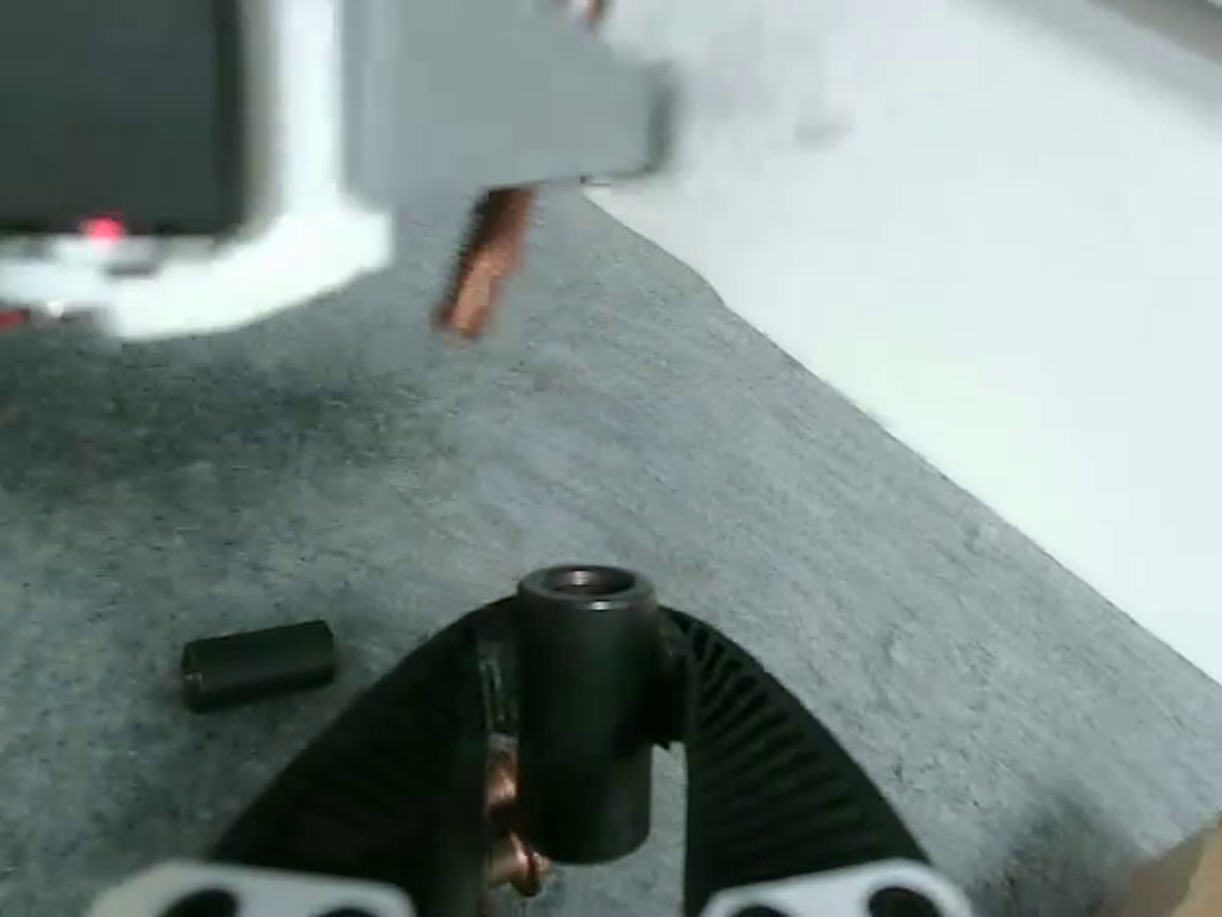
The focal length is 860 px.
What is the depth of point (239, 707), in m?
0.21
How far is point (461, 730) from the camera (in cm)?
9.6
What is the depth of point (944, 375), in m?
0.46
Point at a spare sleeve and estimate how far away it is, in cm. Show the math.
Position in the image: (258, 661)
Edges: (253, 632), (263, 698)
Span in pixels = sqrt((263 - 253)^2 + (698 - 632)^2) = 67 px
Real span ≈ 1.6 cm
Distance from the camera = focal length * real span / span in pixels = 860 * 1.6 / 67 = 20.5 cm
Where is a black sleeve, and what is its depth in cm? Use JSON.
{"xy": [583, 709], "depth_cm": 10.9}
